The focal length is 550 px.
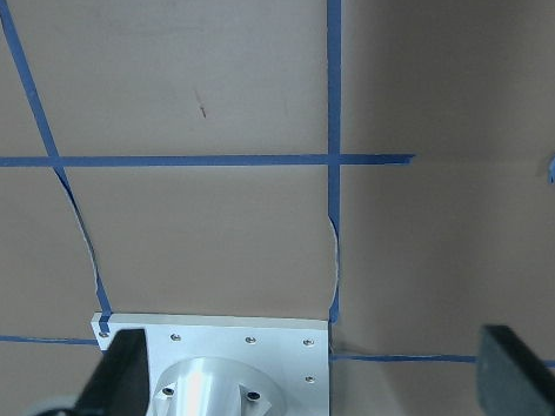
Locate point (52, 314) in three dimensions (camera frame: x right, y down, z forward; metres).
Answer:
(-0.242, 0.114, 0.590)

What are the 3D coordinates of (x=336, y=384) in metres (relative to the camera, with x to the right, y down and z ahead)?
(0.065, 0.195, 0.609)

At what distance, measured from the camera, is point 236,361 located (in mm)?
582

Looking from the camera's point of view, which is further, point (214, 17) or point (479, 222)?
point (479, 222)

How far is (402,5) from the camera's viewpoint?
36.6cm

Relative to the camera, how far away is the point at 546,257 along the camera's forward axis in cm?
48.0

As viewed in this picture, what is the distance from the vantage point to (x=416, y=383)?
1.949 ft

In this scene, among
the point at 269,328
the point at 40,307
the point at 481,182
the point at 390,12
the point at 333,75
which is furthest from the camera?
the point at 40,307

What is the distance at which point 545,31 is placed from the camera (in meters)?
0.367

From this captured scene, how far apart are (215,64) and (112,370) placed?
317 millimetres

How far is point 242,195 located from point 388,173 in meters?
0.124

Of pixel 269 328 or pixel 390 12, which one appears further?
pixel 269 328

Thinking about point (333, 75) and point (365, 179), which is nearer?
point (333, 75)

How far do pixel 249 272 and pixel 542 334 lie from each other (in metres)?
0.289

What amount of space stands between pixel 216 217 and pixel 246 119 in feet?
0.340

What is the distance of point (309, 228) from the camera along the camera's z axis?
1.595ft

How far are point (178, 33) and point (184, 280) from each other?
0.246 meters

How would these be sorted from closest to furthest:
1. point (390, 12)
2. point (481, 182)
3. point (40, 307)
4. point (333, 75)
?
point (390, 12) → point (333, 75) → point (481, 182) → point (40, 307)

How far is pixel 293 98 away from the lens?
0.413m

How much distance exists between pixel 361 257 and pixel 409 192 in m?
0.082

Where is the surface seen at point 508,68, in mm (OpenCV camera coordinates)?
(162, -98, 385)

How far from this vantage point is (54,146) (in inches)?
18.12

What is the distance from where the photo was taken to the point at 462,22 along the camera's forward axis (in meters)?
0.369
